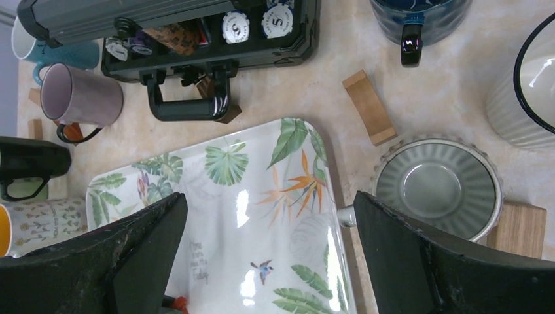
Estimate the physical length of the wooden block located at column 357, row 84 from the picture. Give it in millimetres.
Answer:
77 mm
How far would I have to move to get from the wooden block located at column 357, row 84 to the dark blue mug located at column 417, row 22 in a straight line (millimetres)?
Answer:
85 mm
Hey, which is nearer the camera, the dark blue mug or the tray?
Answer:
the dark blue mug
